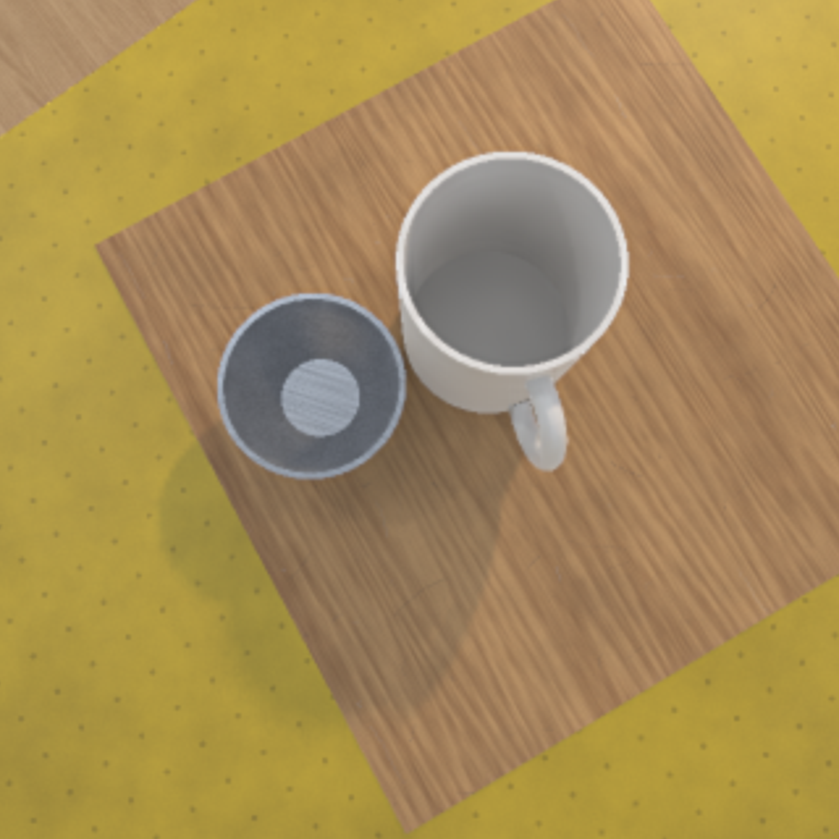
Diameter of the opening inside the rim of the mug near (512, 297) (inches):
3.1
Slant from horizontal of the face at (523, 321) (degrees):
0
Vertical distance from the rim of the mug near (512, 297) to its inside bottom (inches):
3.8
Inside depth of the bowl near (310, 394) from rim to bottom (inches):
1.3
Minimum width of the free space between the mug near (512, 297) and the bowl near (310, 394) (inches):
0.2
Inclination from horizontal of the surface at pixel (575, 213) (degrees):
90
